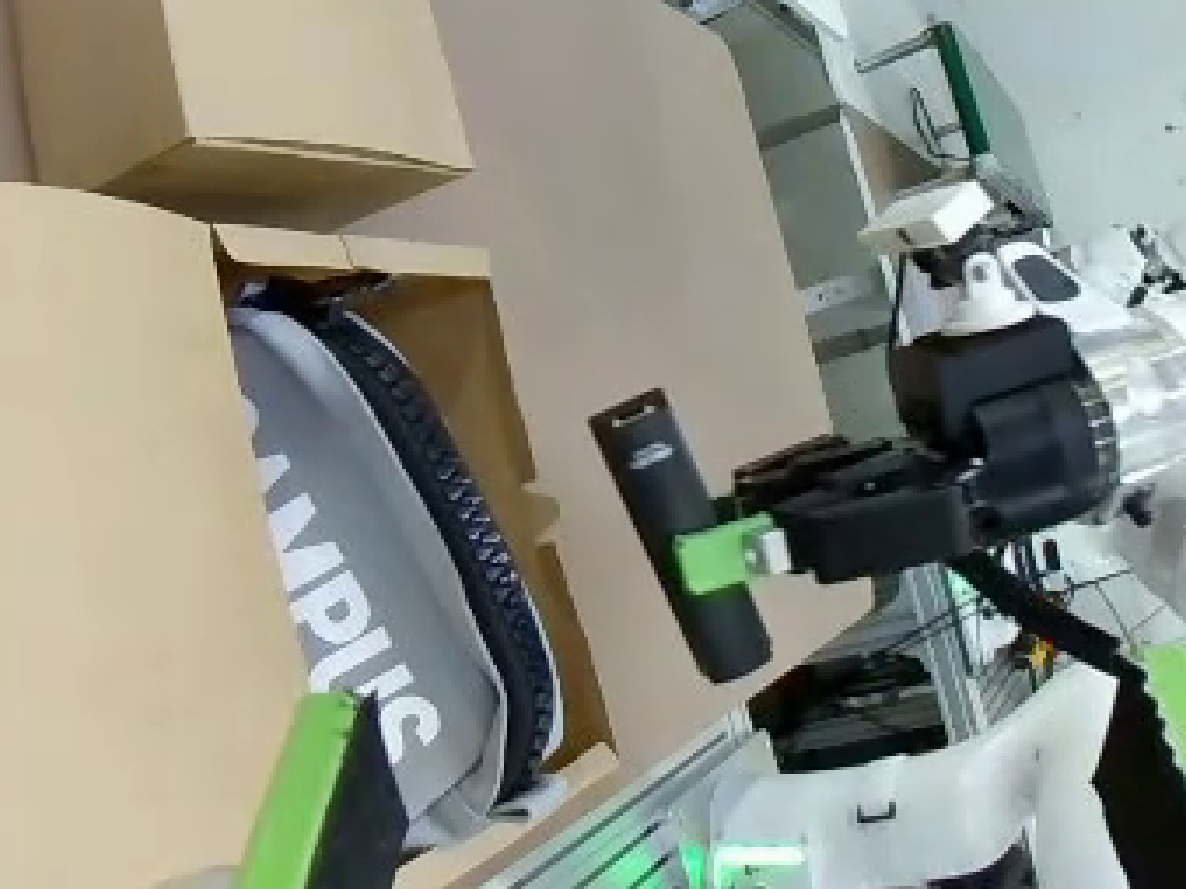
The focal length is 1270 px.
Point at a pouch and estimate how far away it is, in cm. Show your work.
Location: (323, 537)
Edge pixels: (258, 287), (504, 814)
Size in pixels = sqrt((504 - 258)^2 + (814 - 287)^2) = 582 px
Actual size: about 21.3 cm
Distance = focal length * actual size / size in pixels = 1270 * 21.3 / 582 = 46.5 cm
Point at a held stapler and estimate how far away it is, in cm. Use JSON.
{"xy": [659, 474], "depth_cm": 47.2}
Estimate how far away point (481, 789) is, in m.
0.432
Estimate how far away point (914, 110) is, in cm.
235.7
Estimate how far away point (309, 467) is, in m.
0.434
